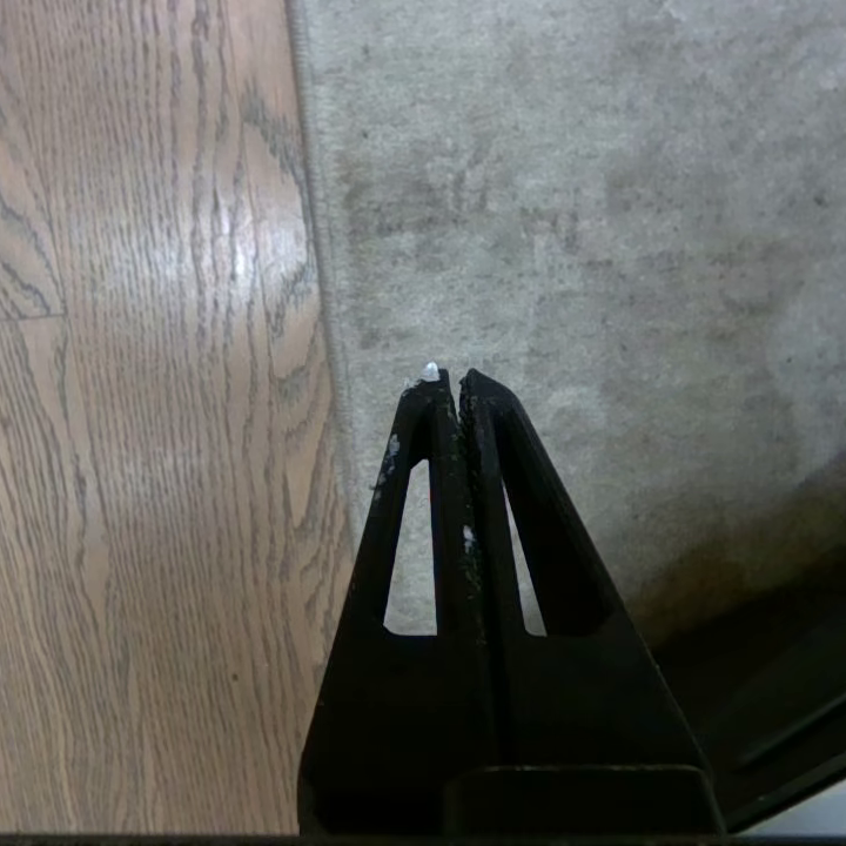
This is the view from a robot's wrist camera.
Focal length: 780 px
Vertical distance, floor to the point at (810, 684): 19.5 centimetres.
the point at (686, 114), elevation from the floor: 0.0 centimetres.
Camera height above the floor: 48.1 centimetres.
